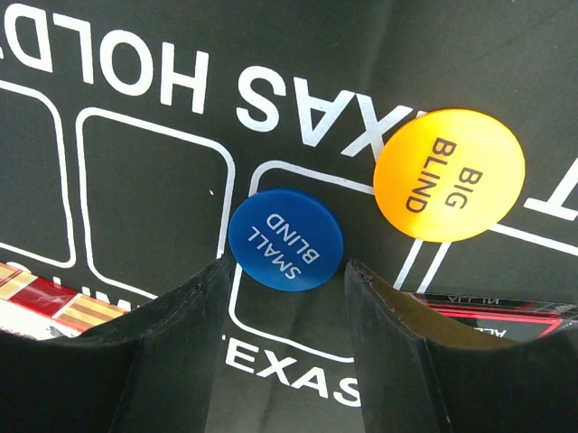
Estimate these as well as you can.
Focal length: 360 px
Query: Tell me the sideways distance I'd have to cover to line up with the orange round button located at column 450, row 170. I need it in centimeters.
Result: right by 5.6 cm
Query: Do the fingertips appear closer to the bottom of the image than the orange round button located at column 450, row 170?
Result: yes
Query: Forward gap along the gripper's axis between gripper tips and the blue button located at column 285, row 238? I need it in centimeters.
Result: 0.8 cm
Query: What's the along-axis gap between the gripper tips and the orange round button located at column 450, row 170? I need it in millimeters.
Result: 9 mm
